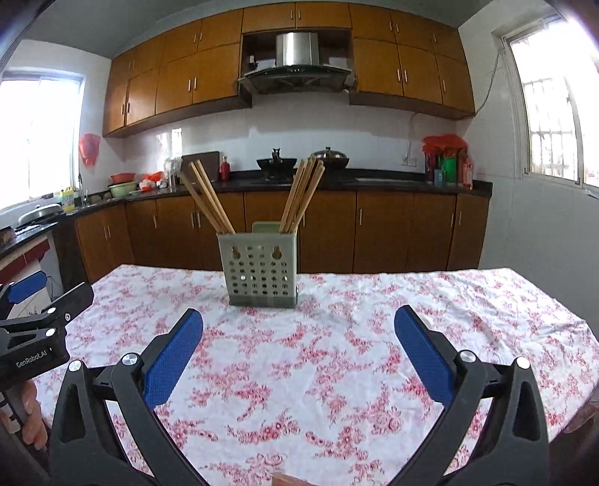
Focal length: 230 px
Estimate the distance from the camera to pixel column 187, row 378. Give it in cm. Digits only. Answer: 24
So how far away from us is pixel column 395, row 142 in this picture in cm? Digits only. Answer: 185
How far away does pixel column 473, row 229 sit from the point where this was shot in cm? Digits only. Answer: 147
depth of pixel column 194, row 294
Give it in cm. Digits only. Answer: 45
Please report the distance between the lens and pixel column 370, row 151. Give it in cm. Digits only. Answer: 190
What's the depth of pixel column 441, row 185 in this frame in cm? Digits only. Answer: 158
What distance separates pixel column 473, row 229 from pixel column 187, row 378 in cm? Digits only. Answer: 200
At what distance from the camera does pixel column 106, row 180 appear in cm? Digits only. Answer: 178
